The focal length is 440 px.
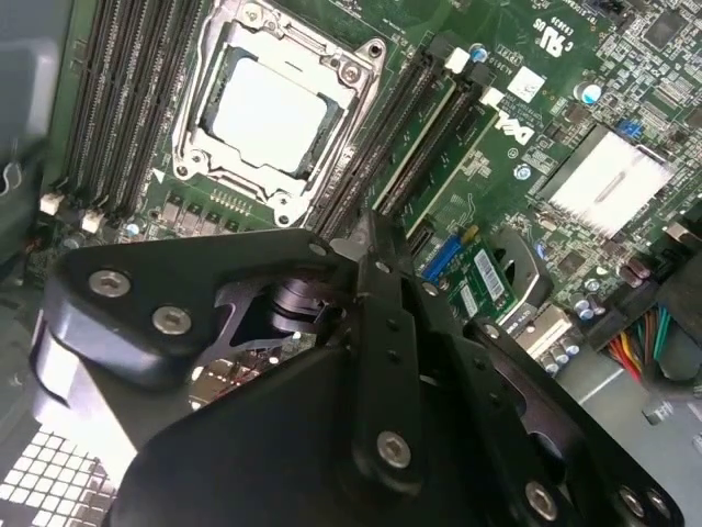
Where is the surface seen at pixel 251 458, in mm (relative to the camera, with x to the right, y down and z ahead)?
(-14, 28, 62)

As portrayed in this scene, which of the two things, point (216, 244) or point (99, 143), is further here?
point (99, 143)

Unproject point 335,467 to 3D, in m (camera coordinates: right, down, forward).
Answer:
(-0.002, 0.032, 0.066)

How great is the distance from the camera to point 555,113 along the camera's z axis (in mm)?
202

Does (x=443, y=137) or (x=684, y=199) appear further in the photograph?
(x=684, y=199)

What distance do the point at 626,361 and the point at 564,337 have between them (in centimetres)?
4.2

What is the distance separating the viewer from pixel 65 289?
0.070 metres

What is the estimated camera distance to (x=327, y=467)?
0.065 meters

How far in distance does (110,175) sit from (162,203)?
0.028m

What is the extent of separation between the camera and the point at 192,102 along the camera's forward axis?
19.7 cm

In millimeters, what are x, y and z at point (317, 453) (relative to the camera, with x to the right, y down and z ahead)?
(-5, 30, 67)

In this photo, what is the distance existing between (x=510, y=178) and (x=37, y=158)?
23.6 cm

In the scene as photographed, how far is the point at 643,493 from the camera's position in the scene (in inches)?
3.31

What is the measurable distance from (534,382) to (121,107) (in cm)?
20.5

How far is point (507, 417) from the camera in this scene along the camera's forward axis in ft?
0.271

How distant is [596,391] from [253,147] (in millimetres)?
243

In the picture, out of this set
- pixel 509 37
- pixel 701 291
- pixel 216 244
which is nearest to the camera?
pixel 216 244

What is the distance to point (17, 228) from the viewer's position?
221 mm

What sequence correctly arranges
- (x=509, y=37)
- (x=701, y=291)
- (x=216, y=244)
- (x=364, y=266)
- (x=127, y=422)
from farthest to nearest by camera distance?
(x=701, y=291), (x=509, y=37), (x=364, y=266), (x=216, y=244), (x=127, y=422)

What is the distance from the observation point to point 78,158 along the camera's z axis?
211 millimetres

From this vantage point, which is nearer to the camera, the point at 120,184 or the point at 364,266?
the point at 364,266

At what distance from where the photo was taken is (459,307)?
0.205m

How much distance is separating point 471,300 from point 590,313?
0.104 meters
